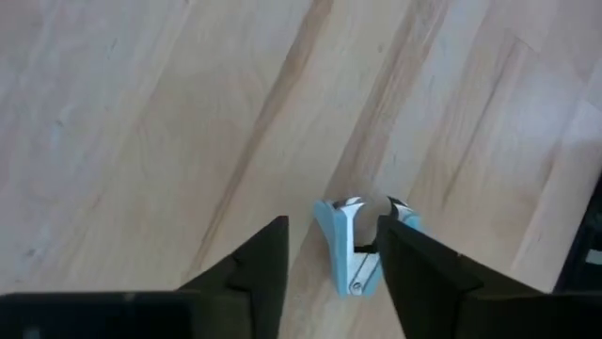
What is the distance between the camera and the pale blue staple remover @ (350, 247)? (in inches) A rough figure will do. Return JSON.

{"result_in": 5}

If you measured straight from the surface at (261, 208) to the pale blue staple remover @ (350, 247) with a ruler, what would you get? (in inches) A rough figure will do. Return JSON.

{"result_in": 2}

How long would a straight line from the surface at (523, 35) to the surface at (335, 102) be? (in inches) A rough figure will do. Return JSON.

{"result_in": 5}

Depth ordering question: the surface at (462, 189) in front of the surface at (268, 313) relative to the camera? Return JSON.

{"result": false}

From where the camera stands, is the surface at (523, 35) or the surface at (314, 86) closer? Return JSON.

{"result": "surface at (314, 86)"}

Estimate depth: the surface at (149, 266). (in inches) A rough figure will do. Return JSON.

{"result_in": 5}

